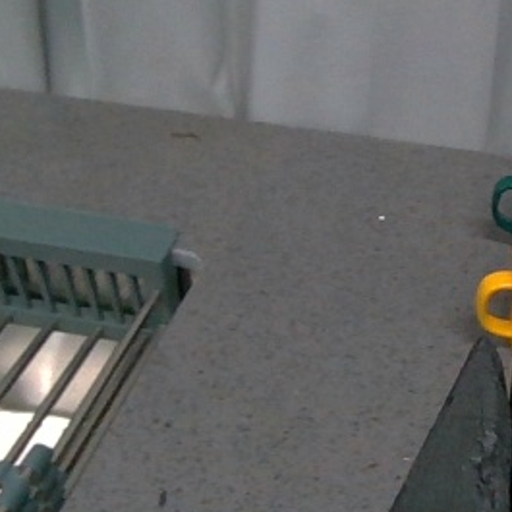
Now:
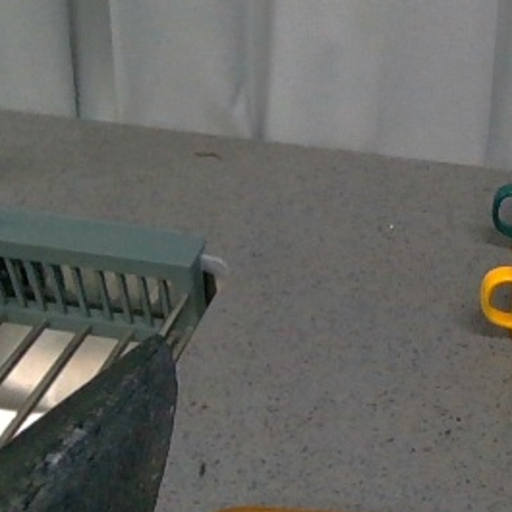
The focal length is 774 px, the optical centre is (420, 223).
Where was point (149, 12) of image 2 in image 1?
out of view
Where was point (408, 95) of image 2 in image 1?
[403, 74]
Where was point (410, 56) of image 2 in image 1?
[405, 32]
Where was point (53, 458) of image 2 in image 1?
on the gripper
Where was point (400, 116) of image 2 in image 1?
[395, 97]
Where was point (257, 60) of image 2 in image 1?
[240, 34]
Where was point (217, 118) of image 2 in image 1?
[197, 96]
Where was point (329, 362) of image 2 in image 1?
[308, 373]
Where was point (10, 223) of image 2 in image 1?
out of view
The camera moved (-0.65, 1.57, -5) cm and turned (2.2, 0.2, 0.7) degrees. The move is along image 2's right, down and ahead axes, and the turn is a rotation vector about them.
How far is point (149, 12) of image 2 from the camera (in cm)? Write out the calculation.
Same point in image 1: out of view, so can't triangulate
Depth by eye ≈ 65.8 cm
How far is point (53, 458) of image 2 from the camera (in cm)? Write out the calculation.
Same point in image 1: it moves with the camera, so can't triangulate
Depth by eye ≈ 7.4 cm
